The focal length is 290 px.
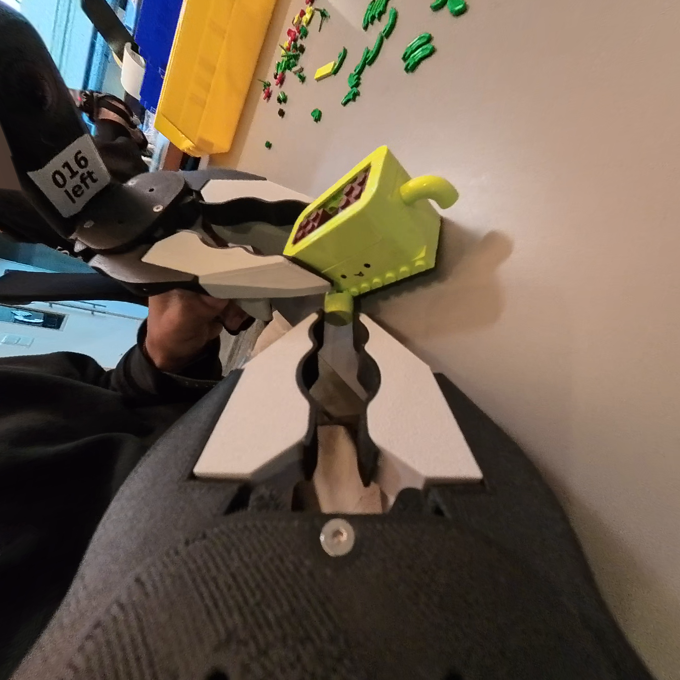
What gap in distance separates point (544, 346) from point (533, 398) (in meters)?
0.017

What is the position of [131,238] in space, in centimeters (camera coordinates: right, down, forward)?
(-11.3, -5.5, 15.5)

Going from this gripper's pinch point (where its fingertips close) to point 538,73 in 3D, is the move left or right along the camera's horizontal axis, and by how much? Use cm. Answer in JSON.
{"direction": "right", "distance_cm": 7.7}

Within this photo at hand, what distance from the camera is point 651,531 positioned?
0.226 ft

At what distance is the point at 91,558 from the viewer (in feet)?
0.165

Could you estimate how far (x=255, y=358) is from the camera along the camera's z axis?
100 millimetres

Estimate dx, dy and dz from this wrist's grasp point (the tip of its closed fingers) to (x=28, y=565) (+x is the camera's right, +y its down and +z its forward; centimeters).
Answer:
(-18.0, 14.4, 1.2)

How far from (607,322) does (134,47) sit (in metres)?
2.722

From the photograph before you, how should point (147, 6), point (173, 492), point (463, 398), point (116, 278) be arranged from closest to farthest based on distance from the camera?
point (173, 492), point (463, 398), point (116, 278), point (147, 6)

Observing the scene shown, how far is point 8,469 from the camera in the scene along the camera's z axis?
193 millimetres

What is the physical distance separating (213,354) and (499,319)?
265 mm

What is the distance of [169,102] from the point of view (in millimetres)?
404

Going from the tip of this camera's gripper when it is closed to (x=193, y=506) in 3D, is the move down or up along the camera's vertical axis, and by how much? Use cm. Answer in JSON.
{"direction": "down", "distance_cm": 4.8}

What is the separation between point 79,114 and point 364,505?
0.248 metres

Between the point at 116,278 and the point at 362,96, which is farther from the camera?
the point at 362,96

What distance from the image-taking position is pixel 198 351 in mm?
255

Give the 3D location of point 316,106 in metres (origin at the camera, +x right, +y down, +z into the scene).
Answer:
(-0.022, -0.211, 0.257)

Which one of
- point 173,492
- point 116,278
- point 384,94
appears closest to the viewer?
point 173,492

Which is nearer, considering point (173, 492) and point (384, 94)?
point (173, 492)

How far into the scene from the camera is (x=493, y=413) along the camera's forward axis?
0.329ft

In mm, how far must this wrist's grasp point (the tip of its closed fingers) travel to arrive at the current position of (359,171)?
66

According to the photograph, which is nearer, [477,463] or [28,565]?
[477,463]

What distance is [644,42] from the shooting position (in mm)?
88

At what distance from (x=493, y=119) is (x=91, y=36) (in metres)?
6.311

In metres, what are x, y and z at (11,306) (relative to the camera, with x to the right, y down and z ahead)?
(-4.568, -0.465, 3.963)

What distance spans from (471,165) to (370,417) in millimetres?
120

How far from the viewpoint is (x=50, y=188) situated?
0.151 m
